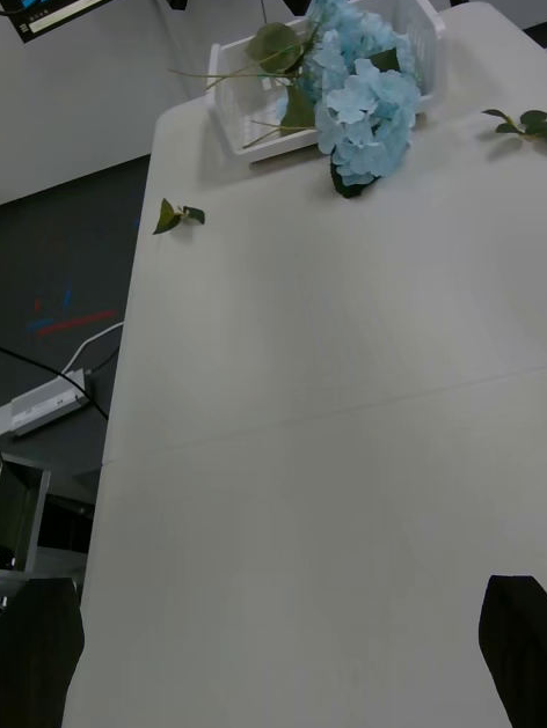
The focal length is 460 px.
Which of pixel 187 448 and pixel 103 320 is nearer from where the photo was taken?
pixel 187 448

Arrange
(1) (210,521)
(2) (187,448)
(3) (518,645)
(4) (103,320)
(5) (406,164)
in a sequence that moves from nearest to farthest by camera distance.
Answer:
(3) (518,645)
(1) (210,521)
(2) (187,448)
(5) (406,164)
(4) (103,320)

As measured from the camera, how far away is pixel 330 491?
42.4 cm

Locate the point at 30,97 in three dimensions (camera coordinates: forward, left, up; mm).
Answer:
(2241, 1209, 1329)

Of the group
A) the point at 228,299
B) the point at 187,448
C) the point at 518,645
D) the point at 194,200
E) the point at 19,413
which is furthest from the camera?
the point at 19,413

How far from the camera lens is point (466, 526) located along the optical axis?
1.232 feet

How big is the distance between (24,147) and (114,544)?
2.706 m

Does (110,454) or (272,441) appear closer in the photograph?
(272,441)

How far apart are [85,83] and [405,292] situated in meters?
2.369

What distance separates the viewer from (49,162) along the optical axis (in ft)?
8.334

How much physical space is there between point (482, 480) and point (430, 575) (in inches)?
3.67

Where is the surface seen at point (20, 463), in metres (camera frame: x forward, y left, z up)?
(0.693, 0.390, -0.154)

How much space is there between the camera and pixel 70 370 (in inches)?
68.26

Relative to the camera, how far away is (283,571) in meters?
0.395

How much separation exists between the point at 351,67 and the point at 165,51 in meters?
1.772

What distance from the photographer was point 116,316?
1839 millimetres

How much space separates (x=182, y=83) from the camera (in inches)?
88.61

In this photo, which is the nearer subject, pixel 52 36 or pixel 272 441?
pixel 272 441

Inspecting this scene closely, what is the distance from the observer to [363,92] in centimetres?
61.9

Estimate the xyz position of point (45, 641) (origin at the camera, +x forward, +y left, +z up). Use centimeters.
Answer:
(8.9, 4.5, -5.6)

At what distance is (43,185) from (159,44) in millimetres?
1095

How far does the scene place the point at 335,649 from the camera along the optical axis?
1.148ft

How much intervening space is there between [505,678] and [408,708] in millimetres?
299
